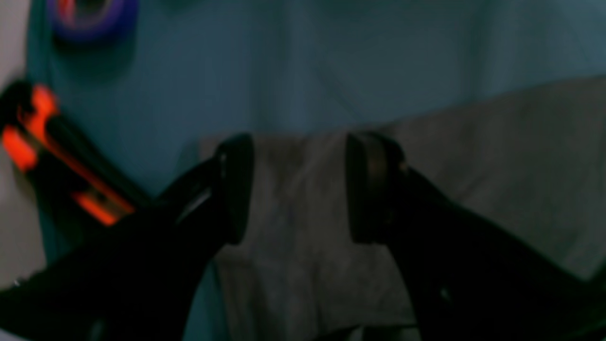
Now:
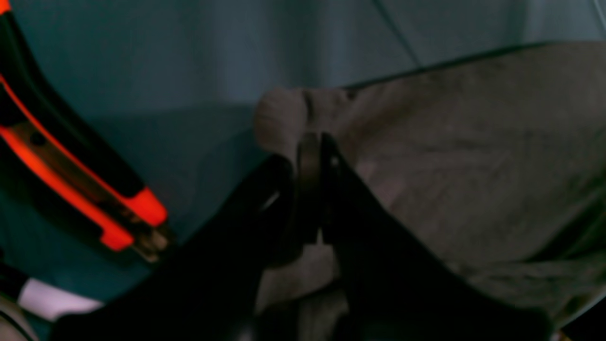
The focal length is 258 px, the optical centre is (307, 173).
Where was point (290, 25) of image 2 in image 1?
[271, 117]
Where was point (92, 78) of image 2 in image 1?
[138, 160]
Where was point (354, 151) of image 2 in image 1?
[329, 209]
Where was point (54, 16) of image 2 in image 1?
[120, 124]
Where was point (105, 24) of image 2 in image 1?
[149, 127]
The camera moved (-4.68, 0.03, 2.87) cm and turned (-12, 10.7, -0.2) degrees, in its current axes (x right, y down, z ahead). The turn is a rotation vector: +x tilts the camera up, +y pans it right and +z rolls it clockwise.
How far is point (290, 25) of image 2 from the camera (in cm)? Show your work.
Same point in image 1: (271, 117)
Lens distortion: small
With the camera's turn undone = (271, 117) rotated by (12, -10.7, 0.2) degrees = (215, 52)
Parallax in x = 215 - 290 = -75 px
Pixels from centre = 215 - 307 = -92 px
Depth = (focal length * move right - pixels from centre * move ahead) / parallax = (258 * (-4.68) - (-92) * 2.87) / (-75) = (-1207.44 - (-264.04)) / (-75) = -943.4 / (-75) = 12.6 cm
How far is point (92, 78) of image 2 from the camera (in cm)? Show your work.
Same point in image 1: (138, 160)
Lens distortion: small
With the camera's turn undone = (138, 160) rotated by (12, -10.7, 0.2) degrees = (50, 97)
Parallax in x = 50 - 92 = -42 px
Pixels from centre = 50 - 307 = -257 px
Depth = (focal length * move right - pixels from centre * move ahead) / parallax = (258 * (-4.68) - (-257) * 2.87) / (-42) = (-1207.44 - (-737.59)) / (-42) = -469.85 / (-42) = 11.2 cm
